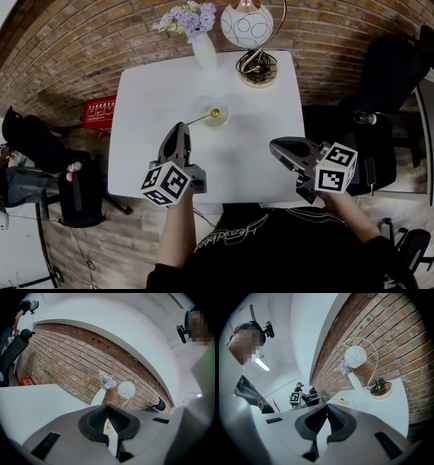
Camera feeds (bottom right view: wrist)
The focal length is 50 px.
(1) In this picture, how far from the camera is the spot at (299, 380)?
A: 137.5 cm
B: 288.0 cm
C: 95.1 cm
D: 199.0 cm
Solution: B
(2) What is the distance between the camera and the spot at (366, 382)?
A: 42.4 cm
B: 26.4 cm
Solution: A
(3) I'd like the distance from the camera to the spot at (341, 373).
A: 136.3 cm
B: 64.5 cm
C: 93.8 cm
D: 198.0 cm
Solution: B
